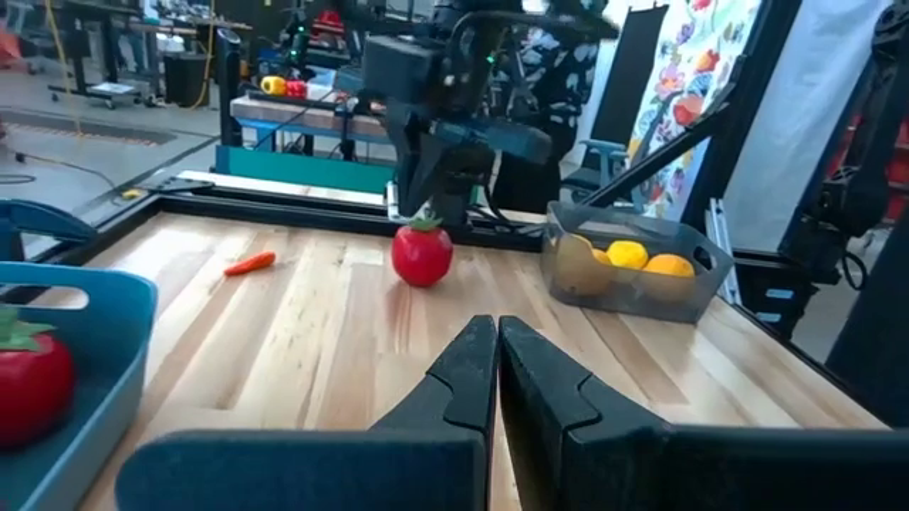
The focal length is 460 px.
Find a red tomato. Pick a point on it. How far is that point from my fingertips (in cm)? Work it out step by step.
Where the fingertips would meet: at (500, 339), depth ≈ 11.0 cm
Red tomato: at (421, 247), depth ≈ 48.5 cm
Ahead = object depth − fingertip depth = 48.5 − 11.0 = 37.5 cm
Right of the fingertips ≈ -4.8 cm
Down from the fingertips ≈ -3.1 cm
Straight-line distance = √(ahead² + right² + down²) = √(37.5² + (-4.8)² + (-3.1)²) = 37.9 cm
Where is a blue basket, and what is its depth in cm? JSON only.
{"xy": [93, 324], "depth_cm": 27.8}
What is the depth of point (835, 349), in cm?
205.3
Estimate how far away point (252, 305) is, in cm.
41.4
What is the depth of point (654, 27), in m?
3.42
